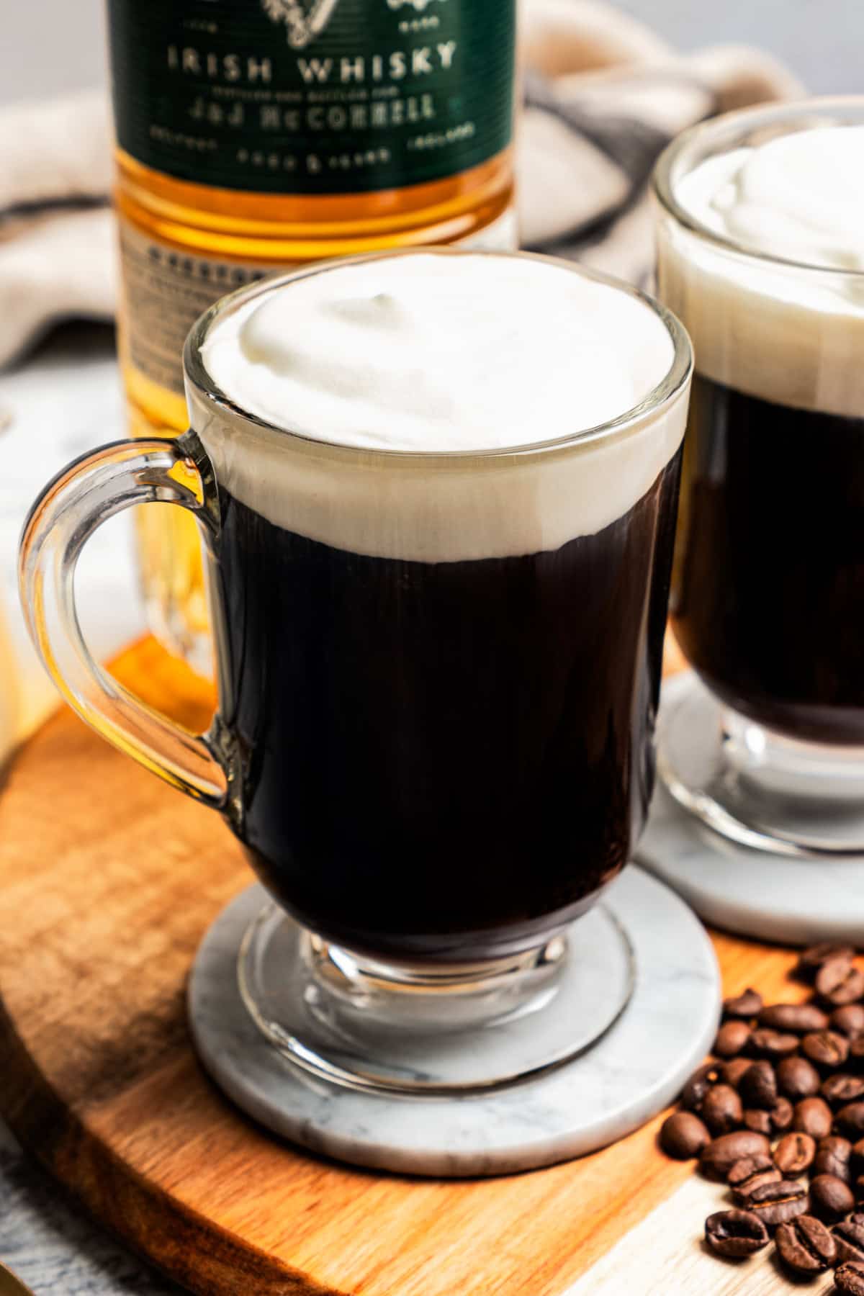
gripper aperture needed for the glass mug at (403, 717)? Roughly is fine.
3 inches
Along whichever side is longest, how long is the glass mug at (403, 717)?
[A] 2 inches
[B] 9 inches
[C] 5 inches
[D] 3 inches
[C] 5 inches
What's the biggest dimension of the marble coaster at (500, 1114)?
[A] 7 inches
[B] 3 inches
[B] 3 inches
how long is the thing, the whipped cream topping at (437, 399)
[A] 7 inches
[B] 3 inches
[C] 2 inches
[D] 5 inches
[B] 3 inches
